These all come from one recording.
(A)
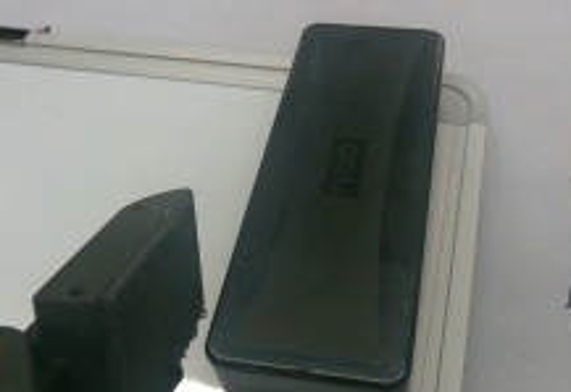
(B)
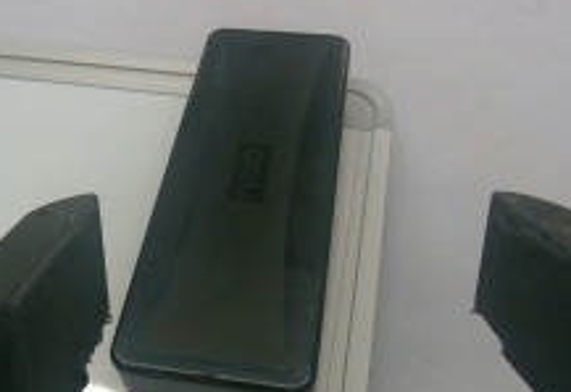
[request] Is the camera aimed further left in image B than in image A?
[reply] No
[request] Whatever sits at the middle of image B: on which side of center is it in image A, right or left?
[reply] Right
